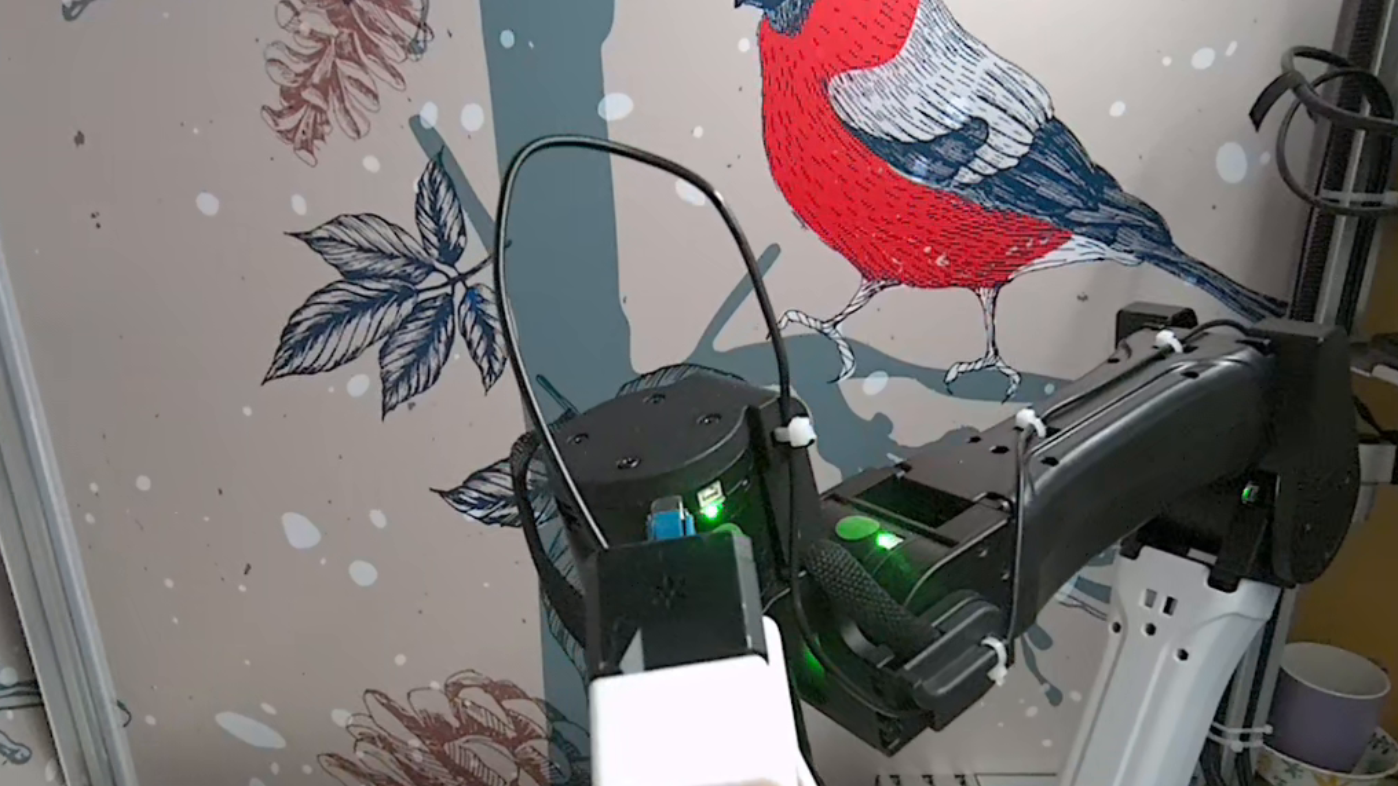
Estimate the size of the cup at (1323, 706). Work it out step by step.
Actual span ~ 10.3 cm
Endpoints: (1305, 763), (1343, 650)
Span in the image = sqrt((1343 - 1305)**2 + (763 - 650)**2) = 119 px
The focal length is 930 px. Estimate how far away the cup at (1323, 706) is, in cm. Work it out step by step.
Distance from the camera = focal length * actual span / span in the image = 930 * 10.3 / 119 = 80.5 cm
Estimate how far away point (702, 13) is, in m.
0.64
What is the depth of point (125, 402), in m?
0.76
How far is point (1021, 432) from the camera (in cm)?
38.3
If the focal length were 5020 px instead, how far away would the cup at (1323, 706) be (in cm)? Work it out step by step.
Distance from the camera = focal length * actual span / span in the image = 5020 * 10.3 / 119 = 434.5 cm
